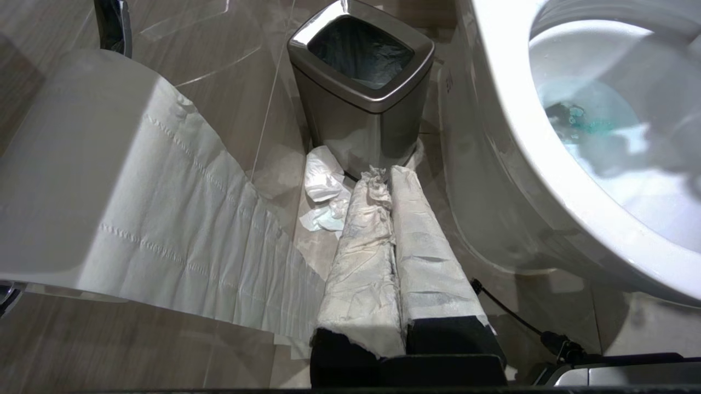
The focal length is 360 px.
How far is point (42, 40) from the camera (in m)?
0.20
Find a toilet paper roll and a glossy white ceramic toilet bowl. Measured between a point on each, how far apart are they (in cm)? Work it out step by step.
Toilet paper roll: pixel (139, 223), depth ≈ 14.8 cm
Glossy white ceramic toilet bowl: pixel (570, 73), depth ≈ 57.0 cm
Difference in the image plane ≈ 47.7 cm
Depth difference = 57.0 - 14.8 = 42.2 cm
Total distance = sqrt(difference in the image plane^2 + depth difference^2) = sqrt(47.7^2 + 42.2^2) = 63.7 cm
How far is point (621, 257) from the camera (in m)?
0.31
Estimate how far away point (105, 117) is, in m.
0.14
